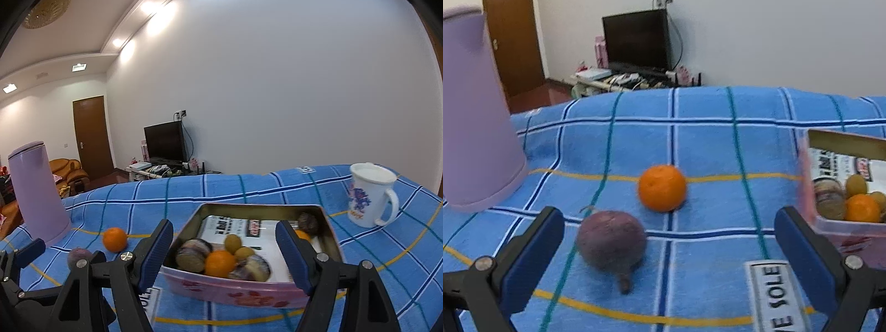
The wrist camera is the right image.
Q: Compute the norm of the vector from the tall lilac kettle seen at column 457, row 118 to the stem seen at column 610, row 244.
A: around 211 mm
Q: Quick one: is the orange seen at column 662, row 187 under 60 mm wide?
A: yes
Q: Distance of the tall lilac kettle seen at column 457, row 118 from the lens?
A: around 200 mm
